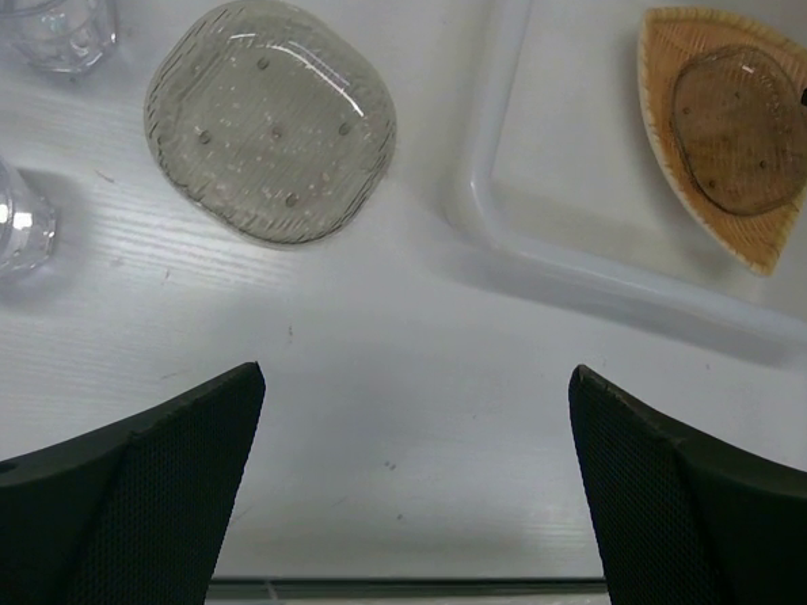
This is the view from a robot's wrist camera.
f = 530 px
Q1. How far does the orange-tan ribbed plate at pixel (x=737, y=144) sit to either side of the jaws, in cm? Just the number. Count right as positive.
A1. 26.7

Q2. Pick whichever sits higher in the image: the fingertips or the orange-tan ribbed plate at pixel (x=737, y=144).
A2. the orange-tan ribbed plate at pixel (x=737, y=144)

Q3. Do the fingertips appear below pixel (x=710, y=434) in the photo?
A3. no

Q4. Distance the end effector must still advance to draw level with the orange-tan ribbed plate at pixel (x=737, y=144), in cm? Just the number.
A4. 32.5

